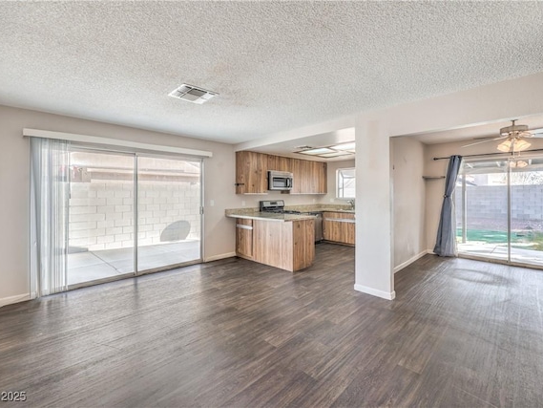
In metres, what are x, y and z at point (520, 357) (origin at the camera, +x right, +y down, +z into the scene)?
(2.07, 1.28, 2.03)

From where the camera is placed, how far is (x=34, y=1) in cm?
144

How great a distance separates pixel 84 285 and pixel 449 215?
22.2 ft

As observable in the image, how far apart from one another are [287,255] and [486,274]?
335 cm

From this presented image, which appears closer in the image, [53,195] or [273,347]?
[273,347]

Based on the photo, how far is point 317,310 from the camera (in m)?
2.96

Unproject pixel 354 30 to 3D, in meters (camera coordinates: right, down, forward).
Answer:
(0.56, -1.17, 1.67)

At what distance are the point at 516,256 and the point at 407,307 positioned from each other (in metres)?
3.42

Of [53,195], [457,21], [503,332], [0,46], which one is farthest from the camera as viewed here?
[53,195]

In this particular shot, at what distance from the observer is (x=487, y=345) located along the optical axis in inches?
86.9

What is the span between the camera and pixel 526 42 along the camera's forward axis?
5.85ft

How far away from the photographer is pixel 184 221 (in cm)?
498

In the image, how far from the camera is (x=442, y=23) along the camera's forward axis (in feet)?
5.24

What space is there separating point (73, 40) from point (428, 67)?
9.23 feet

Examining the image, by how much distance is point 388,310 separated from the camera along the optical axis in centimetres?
292

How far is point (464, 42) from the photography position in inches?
70.6

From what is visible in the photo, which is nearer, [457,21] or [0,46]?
[457,21]

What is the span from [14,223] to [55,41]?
106 inches

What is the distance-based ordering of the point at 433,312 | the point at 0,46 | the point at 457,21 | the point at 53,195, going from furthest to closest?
1. the point at 53,195
2. the point at 433,312
3. the point at 0,46
4. the point at 457,21

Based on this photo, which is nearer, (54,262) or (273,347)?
(273,347)

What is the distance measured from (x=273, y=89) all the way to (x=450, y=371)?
2948mm

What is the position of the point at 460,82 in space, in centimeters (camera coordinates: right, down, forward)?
(188, -120, 244)

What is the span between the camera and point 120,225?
166 inches
